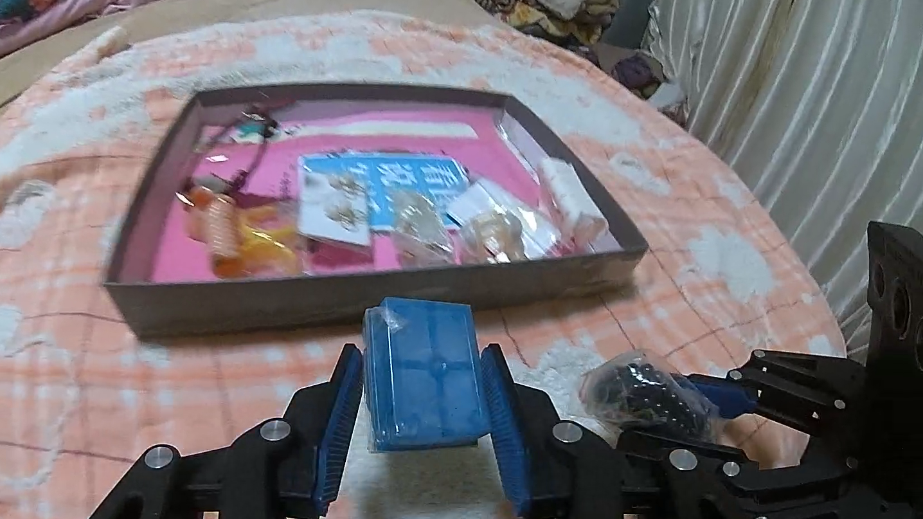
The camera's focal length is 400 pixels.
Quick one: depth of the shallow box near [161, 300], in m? 0.148 m
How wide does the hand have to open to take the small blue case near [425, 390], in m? 0.032 m
